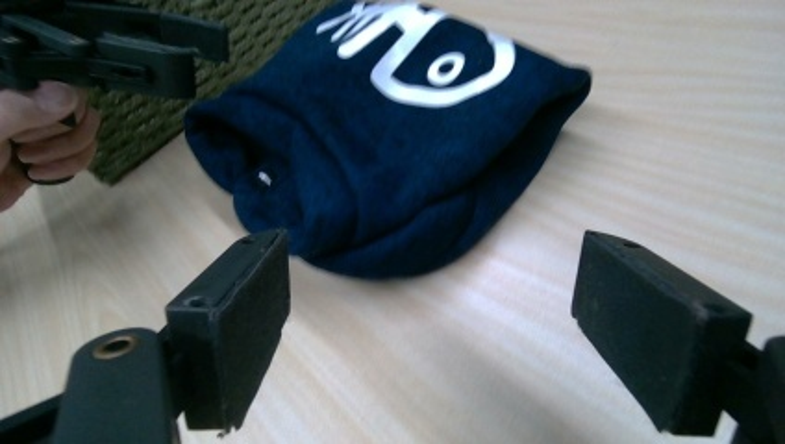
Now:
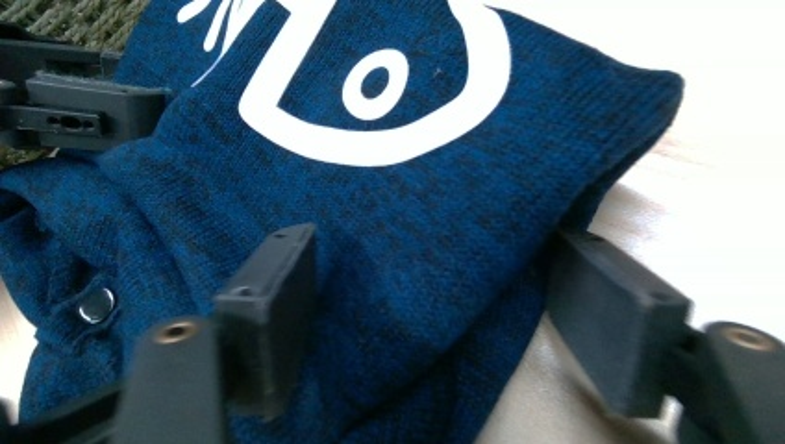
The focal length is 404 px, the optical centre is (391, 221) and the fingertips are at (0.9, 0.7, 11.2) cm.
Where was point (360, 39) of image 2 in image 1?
[440, 47]
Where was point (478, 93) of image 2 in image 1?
[499, 70]
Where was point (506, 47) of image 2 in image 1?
[513, 53]
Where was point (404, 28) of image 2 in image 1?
[464, 43]
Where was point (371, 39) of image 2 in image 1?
[446, 47]
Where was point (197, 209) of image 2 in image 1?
[338, 123]
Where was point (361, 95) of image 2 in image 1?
[439, 71]
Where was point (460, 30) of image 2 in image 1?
[492, 45]
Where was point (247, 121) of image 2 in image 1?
[373, 81]
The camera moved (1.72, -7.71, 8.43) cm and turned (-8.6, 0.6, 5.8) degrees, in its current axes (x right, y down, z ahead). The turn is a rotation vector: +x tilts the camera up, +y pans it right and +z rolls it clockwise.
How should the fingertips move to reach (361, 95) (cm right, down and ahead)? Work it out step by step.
In image 1: (439, 71)
Lens distortion: small
Corrected for the turn = (439, 71) rotated by (8.6, -0.6, -5.8) degrees = (418, -7)
Disparity in y = -7 - 95 = -102 px
Pixels from centre = -7 - 221 = -228 px
Depth = (focal length * move down - pixels from centre * move ahead) / disparity = (404 * (-7.71) - (-228) * 8.43) / (-102) = (-3114.84 - (-1922.04)) / (-102) = -1192.8 / (-102) = 11.7 cm
Right of the camera = (x - centre x) * depth / focal length = (361 - 391) * 11.7 / 404 = -0.9 cm
Down from the camera = (y - centre y) * depth / focal length = (95 - 221) * 11.7 / 404 = -3.6 cm
Offset = (right, down, depth) - fingertips = (-0.9, -3.6, 11.7) - (0.9, 0.7, 11.2) = (-1.8, -4.3, 0.5) cm
Between the fingers? no
